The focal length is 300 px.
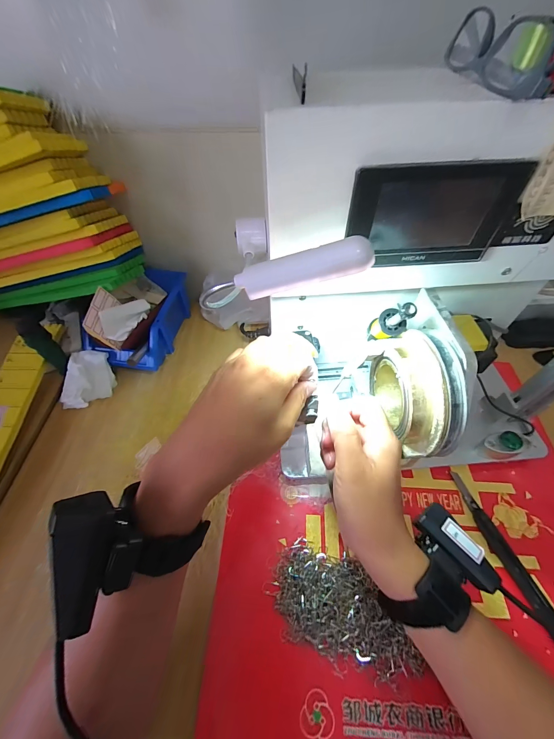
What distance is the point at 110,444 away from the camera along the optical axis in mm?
426

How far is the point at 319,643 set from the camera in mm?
291

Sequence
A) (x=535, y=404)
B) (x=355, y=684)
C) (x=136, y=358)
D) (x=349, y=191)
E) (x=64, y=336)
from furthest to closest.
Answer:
(x=64, y=336), (x=136, y=358), (x=535, y=404), (x=355, y=684), (x=349, y=191)

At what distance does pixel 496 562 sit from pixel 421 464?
0.123 metres

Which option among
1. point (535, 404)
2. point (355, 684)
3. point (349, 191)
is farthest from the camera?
point (535, 404)

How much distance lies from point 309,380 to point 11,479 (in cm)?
43.3

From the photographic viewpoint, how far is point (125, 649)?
201mm

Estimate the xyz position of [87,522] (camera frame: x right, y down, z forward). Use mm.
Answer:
(-108, 87, 168)

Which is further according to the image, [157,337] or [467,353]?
[157,337]

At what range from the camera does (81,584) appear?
0.166m

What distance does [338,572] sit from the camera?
0.321 m

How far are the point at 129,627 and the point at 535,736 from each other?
10.43 inches

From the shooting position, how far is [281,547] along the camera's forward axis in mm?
344

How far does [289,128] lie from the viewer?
7.79 inches

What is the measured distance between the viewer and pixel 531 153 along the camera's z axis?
0.712 ft

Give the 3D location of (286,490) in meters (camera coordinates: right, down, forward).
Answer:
(0.012, 0.157, 0.382)

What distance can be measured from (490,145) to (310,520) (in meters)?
0.395

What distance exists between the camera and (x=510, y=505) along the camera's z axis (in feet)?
1.202

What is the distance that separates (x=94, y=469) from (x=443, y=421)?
0.423m

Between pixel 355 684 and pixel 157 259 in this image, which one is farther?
pixel 157 259

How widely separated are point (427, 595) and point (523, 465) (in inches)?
11.24

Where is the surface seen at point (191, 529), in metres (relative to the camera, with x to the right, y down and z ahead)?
(-0.060, 0.112, 0.206)
